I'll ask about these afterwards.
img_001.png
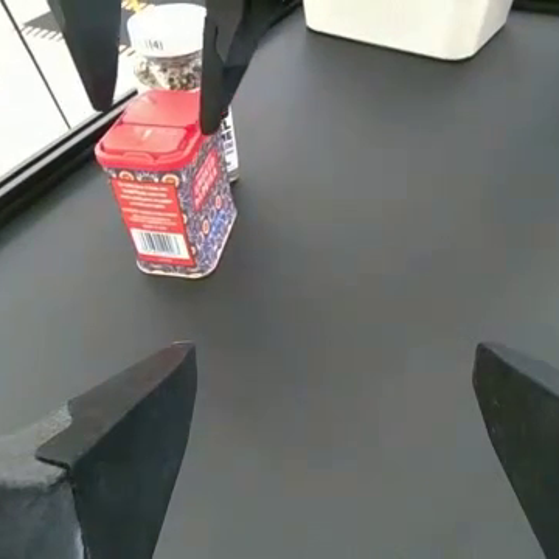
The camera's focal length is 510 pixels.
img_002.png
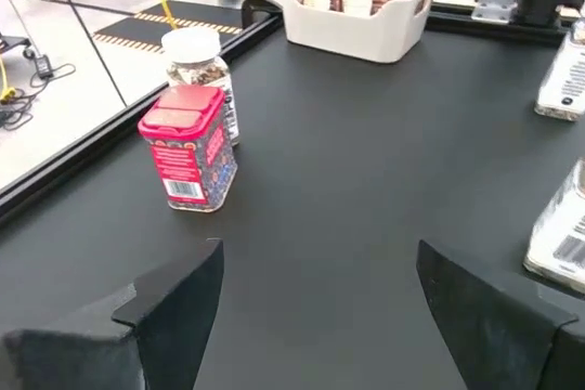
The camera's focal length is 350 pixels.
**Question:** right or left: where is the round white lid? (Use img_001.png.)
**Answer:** Left.

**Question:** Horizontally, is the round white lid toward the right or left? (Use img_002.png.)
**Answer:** Left.

